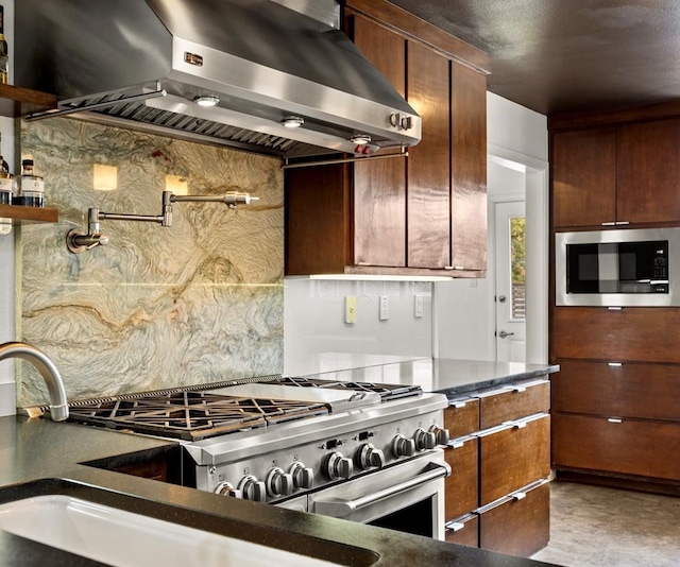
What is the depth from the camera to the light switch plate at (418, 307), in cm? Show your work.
Opposite edges: (418, 294), (418, 318)
True span across the view ≈ 12.0 cm
Apparent span = 318 − 294 = 24 px
Focal length ≈ 820 px
Distance = focal length × true span / apparent span = 820 × 12.0 / 24 = 410.0 cm
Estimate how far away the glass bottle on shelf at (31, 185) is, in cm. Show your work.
Opposite edges: (32, 159), (27, 206)
True span across the view ≈ 12.5 cm
Apparent span = √((32 − 27)² + (206 − 159)²) = 47 px
Distance = focal length × true span / apparent span = 820 × 12.5 / 47 = 218.1 cm
